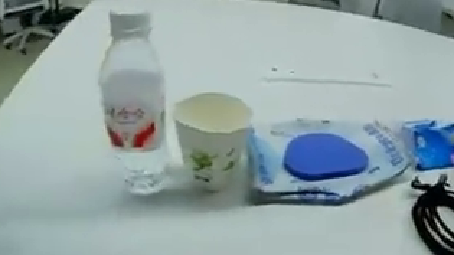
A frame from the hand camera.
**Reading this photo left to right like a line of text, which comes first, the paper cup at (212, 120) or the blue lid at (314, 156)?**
The paper cup.

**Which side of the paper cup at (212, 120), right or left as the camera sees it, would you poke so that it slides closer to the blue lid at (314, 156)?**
Left.

